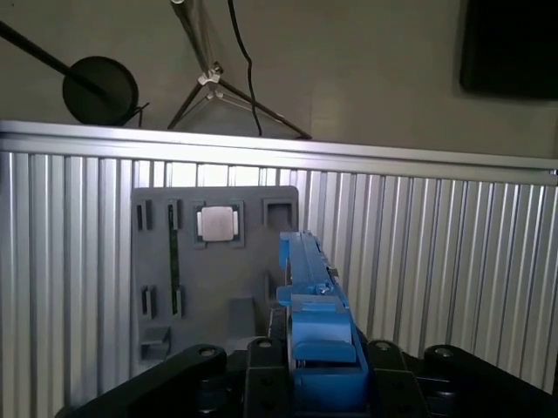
Q1. Quick sanity check: the spot at pixel (370, 84) more than 90 centimeters out from the camera? (yes/no)
A1. Yes

Q2. Camera distance of the spot at pixel (487, 127)?
A2. Approximately 133.1 centimeters

Q3. i need the depth for the spot at pixel (210, 87)
A3. Approximately 103.4 centimeters

Q4. distance camera the spot at pixel (104, 13)
A4. Approximately 115.0 centimeters

